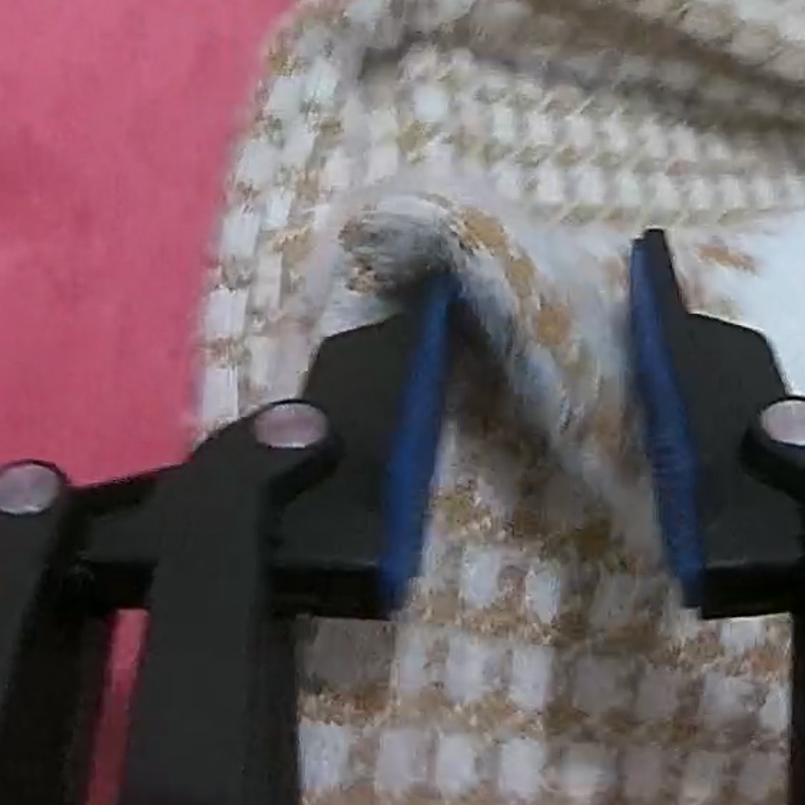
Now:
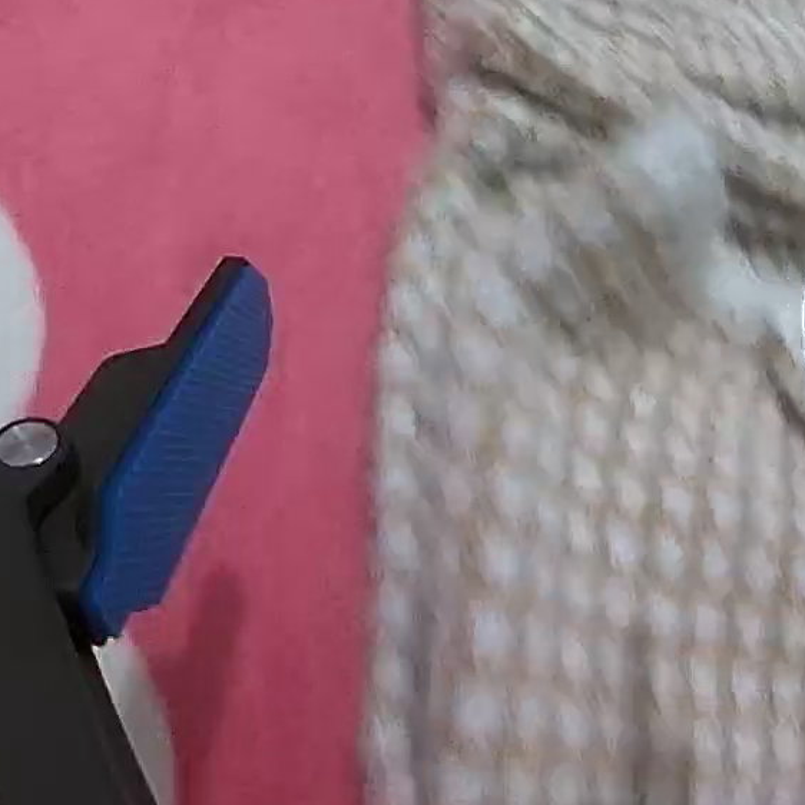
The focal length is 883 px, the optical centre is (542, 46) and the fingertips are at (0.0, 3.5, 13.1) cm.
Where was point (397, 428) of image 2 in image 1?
[218, 410]
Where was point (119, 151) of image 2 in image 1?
out of view
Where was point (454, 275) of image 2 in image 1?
[309, 188]
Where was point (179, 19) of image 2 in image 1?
out of view
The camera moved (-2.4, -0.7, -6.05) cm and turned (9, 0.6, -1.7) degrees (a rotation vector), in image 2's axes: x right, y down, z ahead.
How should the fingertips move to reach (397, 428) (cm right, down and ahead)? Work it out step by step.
In image 1: (218, 410)
Lens distortion: too large to triangulate
Depth by eye ≈ 17.5 cm
Right of the camera ≈ -3.1 cm
Down from the camera ≈ 8.2 cm
Offset = (right, down, depth) - fingertips = (-3.1, 8.2, 17.5) - (0.0, 3.5, 13.1) = (-3.1, 4.7, 4.4) cm
Would the fingertips close on that exact spot? no
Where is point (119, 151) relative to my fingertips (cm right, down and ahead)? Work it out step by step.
In image 1: out of view, so can't triangulate
Depth by eye ≈ 19.3 cm
Right of the camera ≈ -10.1 cm
Down from the camera ≈ 2.5 cm
Offset = (right, down, depth) - fingertips = (-10.1, 2.5, 19.3) - (0.0, 3.5, 13.1) = (-10.1, -1.0, 6.2) cm
Would the fingertips close on that exact spot? no
